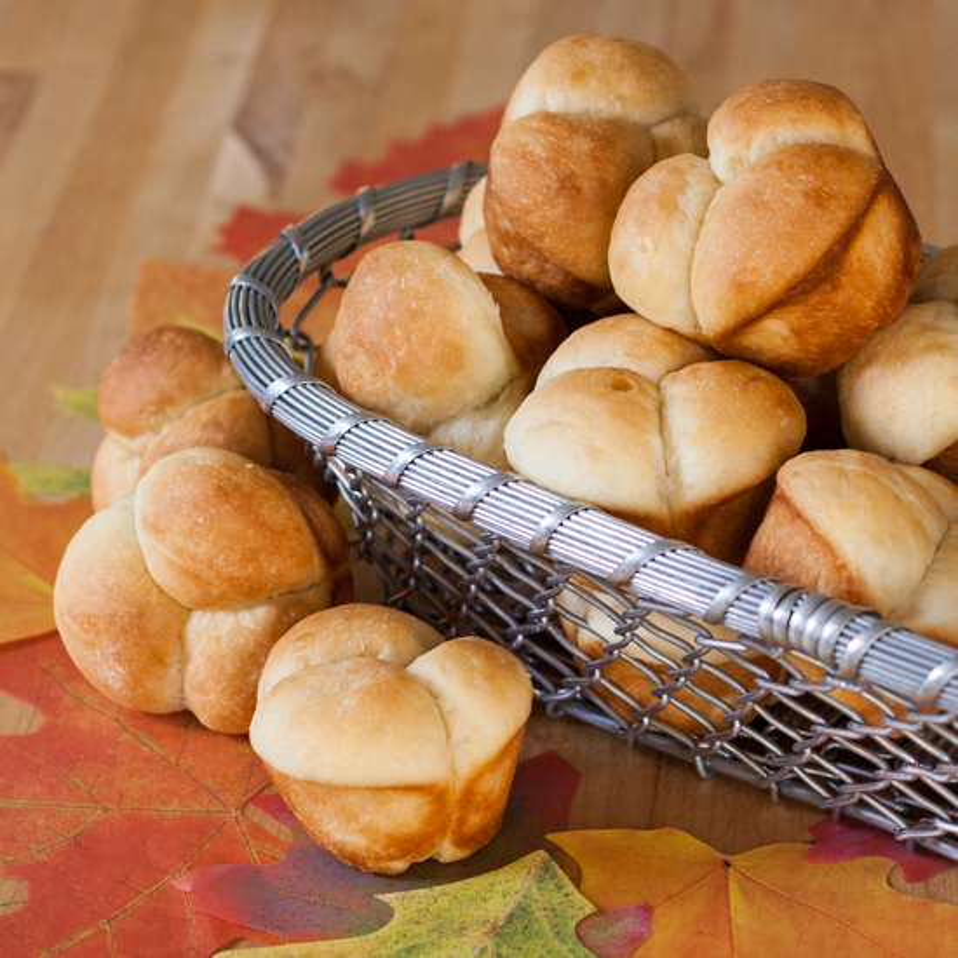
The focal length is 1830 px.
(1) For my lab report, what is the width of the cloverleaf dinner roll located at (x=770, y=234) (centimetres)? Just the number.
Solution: 6.7
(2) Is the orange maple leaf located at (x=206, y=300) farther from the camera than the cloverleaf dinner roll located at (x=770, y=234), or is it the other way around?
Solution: orange maple leaf
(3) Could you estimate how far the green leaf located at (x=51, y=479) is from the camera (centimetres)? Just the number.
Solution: 52.3
